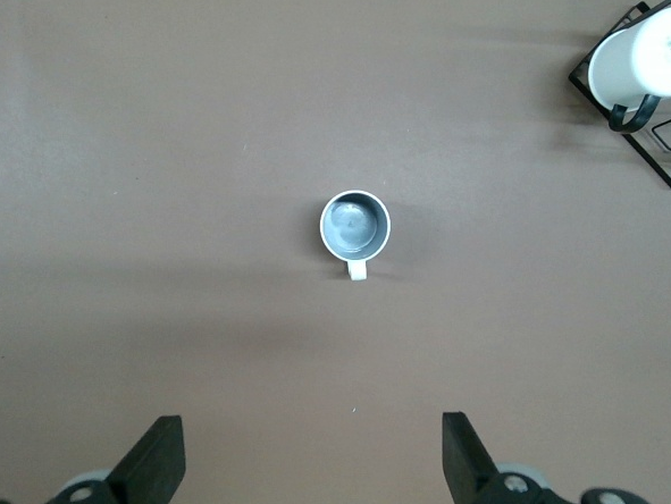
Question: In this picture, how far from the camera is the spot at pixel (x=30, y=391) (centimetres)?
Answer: 62 centimetres or so.

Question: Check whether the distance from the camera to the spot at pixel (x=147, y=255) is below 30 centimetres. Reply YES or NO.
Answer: NO

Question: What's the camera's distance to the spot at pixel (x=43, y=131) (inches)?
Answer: About 23 inches.

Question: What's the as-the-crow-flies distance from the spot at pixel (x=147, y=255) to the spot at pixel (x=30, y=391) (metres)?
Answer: Around 0.26 metres.

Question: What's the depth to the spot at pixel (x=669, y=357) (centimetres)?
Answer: I'd estimate 63 centimetres.

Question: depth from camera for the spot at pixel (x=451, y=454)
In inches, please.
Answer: Estimated at 5 inches.

